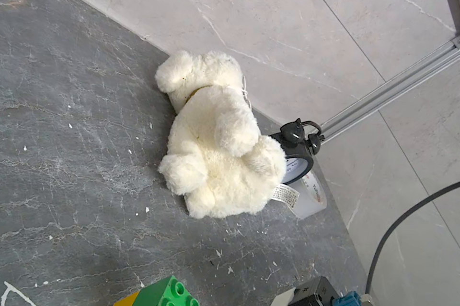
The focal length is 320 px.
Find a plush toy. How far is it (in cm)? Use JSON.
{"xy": [218, 141], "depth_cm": 33.7}
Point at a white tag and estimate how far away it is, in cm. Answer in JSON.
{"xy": [287, 196], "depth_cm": 40.6}
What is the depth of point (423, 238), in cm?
73.3
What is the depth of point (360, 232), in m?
0.829
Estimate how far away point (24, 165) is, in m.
0.278
